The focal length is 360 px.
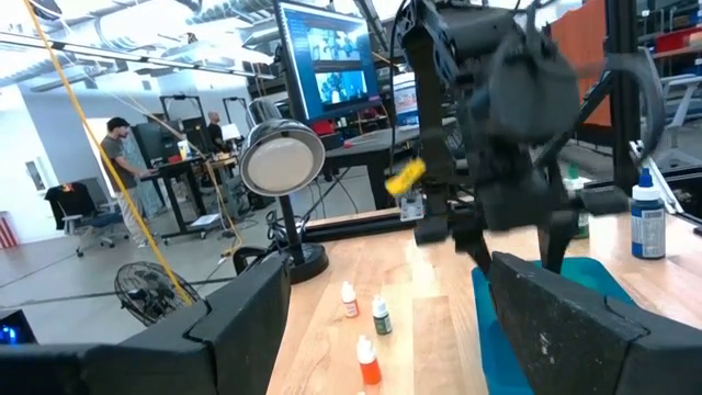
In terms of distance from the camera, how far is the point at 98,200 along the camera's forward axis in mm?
4275

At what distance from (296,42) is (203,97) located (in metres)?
4.184

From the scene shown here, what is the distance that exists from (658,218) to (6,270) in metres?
5.573

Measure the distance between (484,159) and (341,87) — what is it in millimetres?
1198

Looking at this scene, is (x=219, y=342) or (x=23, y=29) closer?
(x=219, y=342)

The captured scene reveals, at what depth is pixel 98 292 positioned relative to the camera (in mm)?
2899

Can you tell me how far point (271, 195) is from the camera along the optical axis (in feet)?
1.749

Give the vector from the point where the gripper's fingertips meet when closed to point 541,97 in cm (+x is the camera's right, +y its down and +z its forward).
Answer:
(12.0, -9.1, 13.6)

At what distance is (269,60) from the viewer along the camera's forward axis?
16.056 ft

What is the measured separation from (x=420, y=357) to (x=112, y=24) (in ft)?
16.878

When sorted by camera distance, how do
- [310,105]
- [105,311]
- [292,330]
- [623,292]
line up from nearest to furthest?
1. [623,292]
2. [292,330]
3. [310,105]
4. [105,311]

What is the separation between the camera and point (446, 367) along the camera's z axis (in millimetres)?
358

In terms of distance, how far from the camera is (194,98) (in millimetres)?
4670

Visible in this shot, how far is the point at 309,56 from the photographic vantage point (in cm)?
122.5

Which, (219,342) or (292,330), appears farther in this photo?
(292,330)

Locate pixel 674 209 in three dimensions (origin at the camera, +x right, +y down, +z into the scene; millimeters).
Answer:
(531, 13, 583)

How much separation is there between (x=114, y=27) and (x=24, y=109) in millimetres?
1783

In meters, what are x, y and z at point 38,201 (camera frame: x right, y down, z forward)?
(-4.188, 0.005, 4.667)

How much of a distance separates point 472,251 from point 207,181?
387.7 centimetres

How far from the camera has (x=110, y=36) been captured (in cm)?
412.1

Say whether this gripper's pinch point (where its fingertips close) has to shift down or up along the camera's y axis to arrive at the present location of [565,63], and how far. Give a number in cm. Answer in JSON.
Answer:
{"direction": "up", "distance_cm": 11.6}

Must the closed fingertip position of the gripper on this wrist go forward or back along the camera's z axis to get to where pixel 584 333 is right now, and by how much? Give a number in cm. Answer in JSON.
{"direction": "back", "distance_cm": 4.3}

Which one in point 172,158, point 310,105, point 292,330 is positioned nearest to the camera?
point 292,330

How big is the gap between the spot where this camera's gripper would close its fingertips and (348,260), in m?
0.574

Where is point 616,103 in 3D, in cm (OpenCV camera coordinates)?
(48.8, -18.0, 65.1)

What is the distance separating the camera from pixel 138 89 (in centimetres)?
464.7

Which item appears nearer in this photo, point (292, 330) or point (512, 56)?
point (512, 56)
